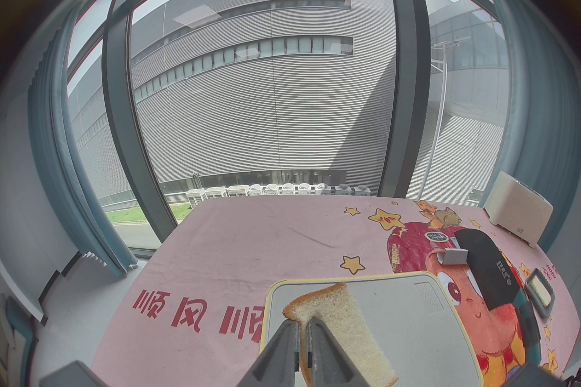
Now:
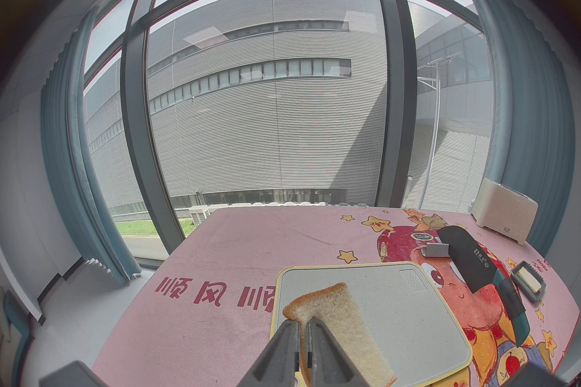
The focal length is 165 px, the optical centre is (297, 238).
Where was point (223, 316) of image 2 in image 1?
[204, 346]
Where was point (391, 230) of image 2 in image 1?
[402, 228]
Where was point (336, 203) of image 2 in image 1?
[336, 184]
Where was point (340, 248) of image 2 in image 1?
[343, 253]
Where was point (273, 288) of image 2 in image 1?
[261, 309]
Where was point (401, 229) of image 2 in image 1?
[413, 226]
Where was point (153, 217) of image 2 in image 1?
[143, 206]
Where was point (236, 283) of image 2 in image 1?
[218, 301]
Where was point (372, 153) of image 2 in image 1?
[376, 135]
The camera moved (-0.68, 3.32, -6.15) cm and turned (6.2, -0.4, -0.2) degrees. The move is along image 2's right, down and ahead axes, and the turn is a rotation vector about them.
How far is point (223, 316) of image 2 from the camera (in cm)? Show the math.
In image 1: (204, 346)
Lens distortion: too large to triangulate
Estimated depth ≈ 20.2 cm
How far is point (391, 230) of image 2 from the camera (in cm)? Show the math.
In image 1: (402, 228)
Lens distortion: too large to triangulate
Estimated depth ≈ 37.7 cm
